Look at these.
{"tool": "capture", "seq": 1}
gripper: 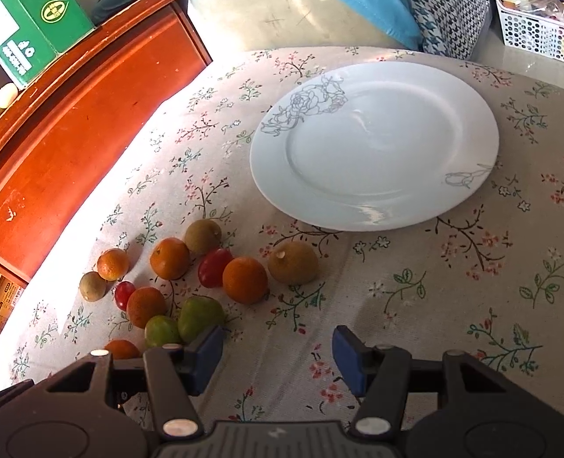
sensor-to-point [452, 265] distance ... 18 centimeters
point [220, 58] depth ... 48 centimeters
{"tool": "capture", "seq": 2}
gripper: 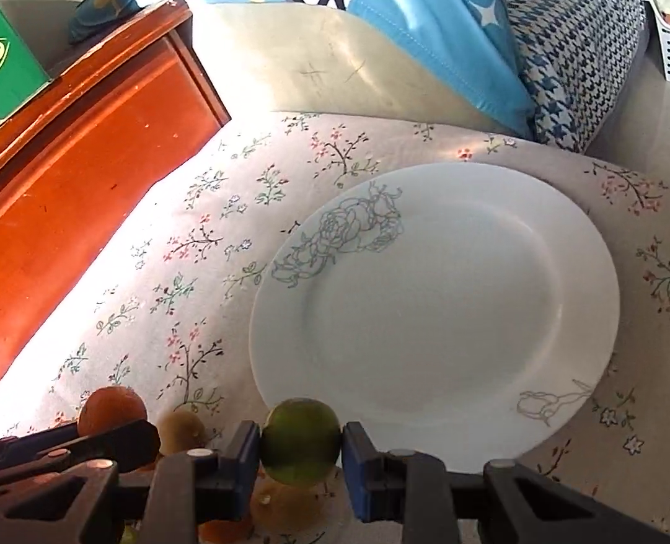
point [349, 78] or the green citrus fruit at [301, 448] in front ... the green citrus fruit at [301, 448]
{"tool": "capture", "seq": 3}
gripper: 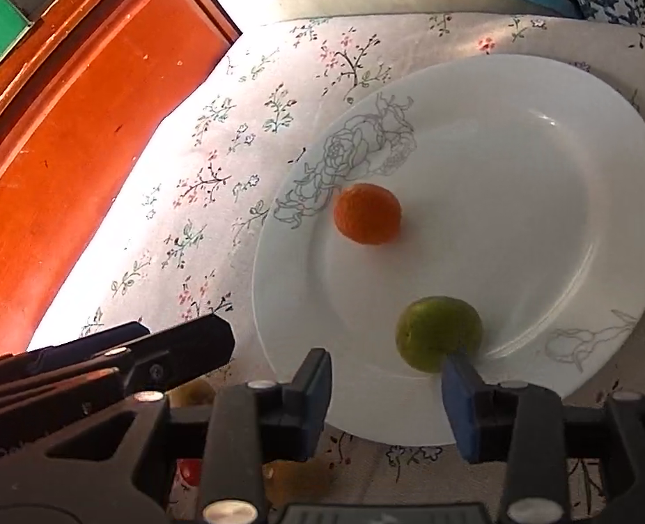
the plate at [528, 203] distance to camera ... 22 centimeters
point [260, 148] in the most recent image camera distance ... 36 centimeters
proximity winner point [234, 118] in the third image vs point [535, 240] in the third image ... point [535, 240] in the third image
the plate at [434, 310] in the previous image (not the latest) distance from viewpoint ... 25 centimeters
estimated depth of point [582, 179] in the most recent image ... 20 centimeters
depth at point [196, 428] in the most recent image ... 9 centimeters
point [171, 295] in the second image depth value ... 34 centimeters
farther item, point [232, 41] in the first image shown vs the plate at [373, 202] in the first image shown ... point [232, 41] in the first image shown
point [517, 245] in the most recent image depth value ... 21 centimeters
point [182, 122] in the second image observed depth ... 46 centimeters
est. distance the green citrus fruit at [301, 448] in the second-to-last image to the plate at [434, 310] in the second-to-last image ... 14 centimeters
